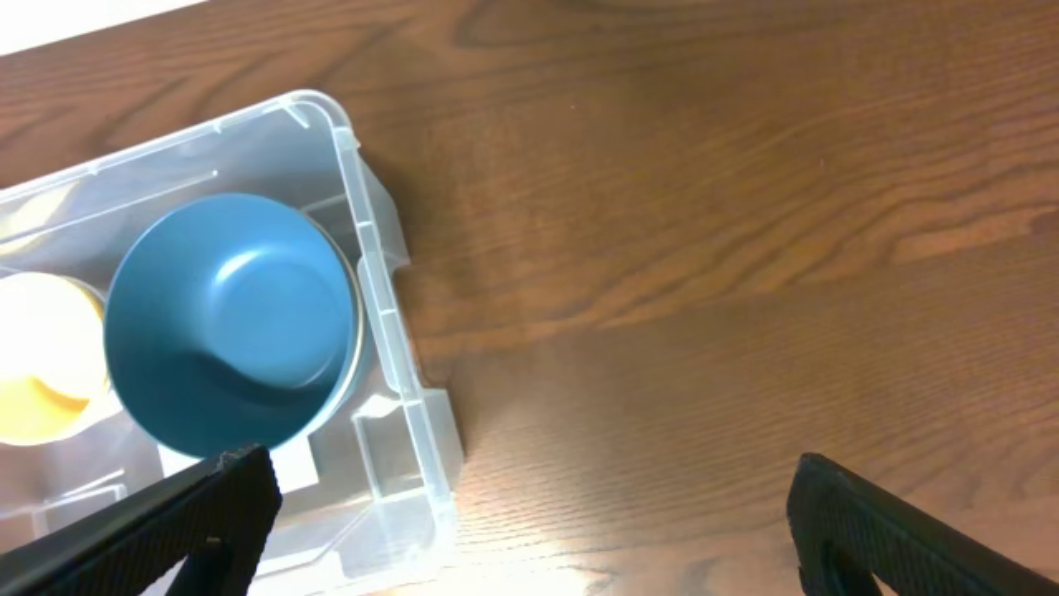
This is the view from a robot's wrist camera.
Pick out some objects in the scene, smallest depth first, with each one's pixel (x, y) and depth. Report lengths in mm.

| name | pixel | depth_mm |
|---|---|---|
| blue cup | [234, 322] | 393 |
| yellow cup | [53, 376] | 397 |
| clear plastic bin | [368, 505] | 412 |

